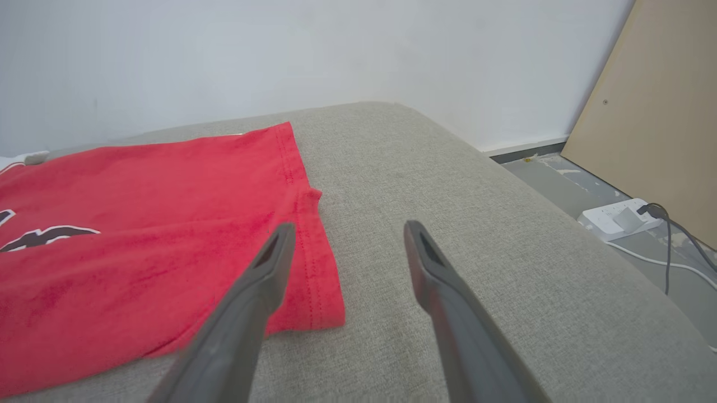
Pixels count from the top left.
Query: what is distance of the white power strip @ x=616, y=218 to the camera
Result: 0.672 metres
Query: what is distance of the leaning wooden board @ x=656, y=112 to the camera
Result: 0.685 metres
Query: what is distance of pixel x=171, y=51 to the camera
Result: 0.454 metres
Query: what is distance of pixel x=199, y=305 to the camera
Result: 0.148 metres
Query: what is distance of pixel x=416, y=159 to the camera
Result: 0.289 metres
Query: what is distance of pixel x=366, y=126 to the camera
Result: 0.351 metres
